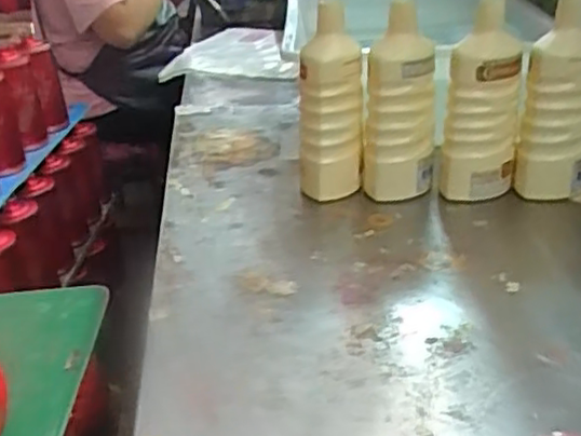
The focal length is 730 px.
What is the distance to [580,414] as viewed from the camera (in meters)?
0.540

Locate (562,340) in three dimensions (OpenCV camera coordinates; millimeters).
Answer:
(228, 103, 623)

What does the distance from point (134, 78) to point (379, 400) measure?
4.032 feet

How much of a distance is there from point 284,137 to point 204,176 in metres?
0.203

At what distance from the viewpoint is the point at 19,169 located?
4.110 feet

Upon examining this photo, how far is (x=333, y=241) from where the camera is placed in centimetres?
80.7

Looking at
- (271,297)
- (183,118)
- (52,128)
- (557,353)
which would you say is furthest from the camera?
(52,128)

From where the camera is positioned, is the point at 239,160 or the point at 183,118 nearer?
the point at 239,160

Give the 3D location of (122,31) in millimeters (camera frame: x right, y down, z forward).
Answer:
(-344, -381, 1469)

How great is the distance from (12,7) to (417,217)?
4.108 feet

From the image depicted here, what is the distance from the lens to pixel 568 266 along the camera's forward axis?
2.443 ft

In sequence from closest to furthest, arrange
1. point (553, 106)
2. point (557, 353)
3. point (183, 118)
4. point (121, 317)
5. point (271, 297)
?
point (557, 353) → point (271, 297) → point (553, 106) → point (183, 118) → point (121, 317)

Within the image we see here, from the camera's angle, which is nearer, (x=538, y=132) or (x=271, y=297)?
(x=271, y=297)

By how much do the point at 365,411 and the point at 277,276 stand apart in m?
0.222

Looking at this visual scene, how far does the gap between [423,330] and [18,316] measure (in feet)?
2.089

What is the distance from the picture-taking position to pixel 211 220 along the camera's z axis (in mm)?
869

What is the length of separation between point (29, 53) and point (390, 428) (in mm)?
1001

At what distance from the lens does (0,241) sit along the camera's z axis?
1.140 m

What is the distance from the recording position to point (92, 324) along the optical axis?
3.140 ft

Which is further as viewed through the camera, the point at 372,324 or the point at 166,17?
the point at 166,17

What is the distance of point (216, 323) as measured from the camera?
671mm

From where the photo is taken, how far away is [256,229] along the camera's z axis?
844 millimetres

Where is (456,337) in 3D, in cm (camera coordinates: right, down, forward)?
(14.3, 10.3, 63.5)
